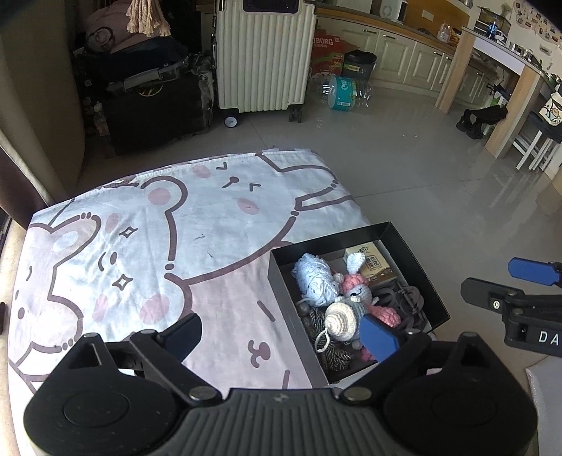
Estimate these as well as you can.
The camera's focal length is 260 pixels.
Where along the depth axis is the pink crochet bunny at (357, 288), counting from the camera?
About 32.2 centimeters.
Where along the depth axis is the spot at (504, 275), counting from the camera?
About 66.0 centimeters.
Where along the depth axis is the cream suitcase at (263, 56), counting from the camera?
About 72.5 centimeters.
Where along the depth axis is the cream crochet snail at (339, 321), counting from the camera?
About 27.2 centimeters.
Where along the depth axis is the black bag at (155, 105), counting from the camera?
About 69.3 centimeters.
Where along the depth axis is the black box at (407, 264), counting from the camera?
About 36.0 centimeters.
